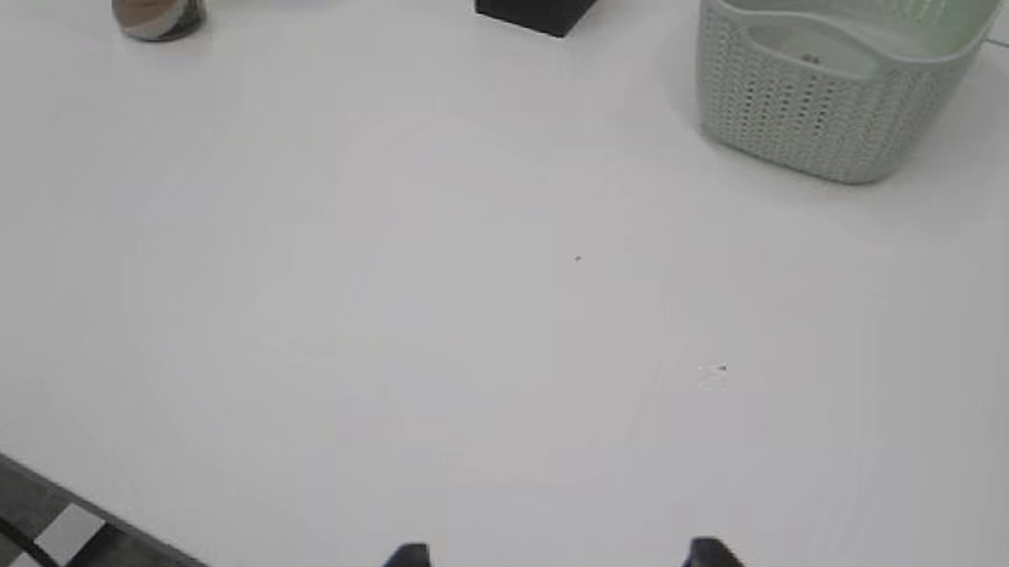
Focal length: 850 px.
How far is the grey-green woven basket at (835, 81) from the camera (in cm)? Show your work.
True span: about 13.7 cm
Opposite edges: (697, 92), (954, 92)
Span in the image = 954 - 697 = 257 px
Depth = focal length * true span / span in the image = 850 * 13.7 / 257 = 45.3 cm
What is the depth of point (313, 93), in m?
0.550
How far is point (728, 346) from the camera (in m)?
0.433
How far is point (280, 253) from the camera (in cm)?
46.2
